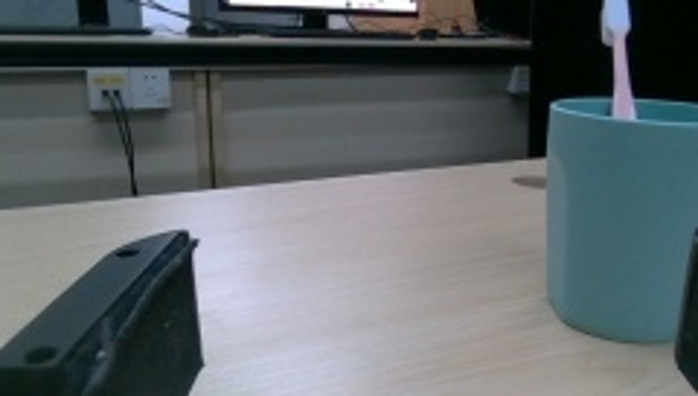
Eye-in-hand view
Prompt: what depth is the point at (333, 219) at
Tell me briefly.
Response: Depth: 45.6 cm.

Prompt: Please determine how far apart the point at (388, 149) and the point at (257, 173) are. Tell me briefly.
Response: Straight line: 37.4 cm.

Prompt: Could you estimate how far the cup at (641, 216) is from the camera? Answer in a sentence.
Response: It's about 25.7 cm away.

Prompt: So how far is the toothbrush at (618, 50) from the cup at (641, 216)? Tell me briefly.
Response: Somewhere around 11.8 cm.

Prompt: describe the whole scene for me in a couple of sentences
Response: a teal cup with a pink and white toothbrush in it sits on the right of a light wood table, with black gripper fingers at the edges of the view. behind the table there's a desk with part of a lit screen showing, and wall sockets with black cables plugged in below it.

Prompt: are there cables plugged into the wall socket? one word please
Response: yes

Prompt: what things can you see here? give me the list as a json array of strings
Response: ["cup", "toothbrush", "table", "wall sockets", "cables", "monitor", "desk", "gripper fingers"]

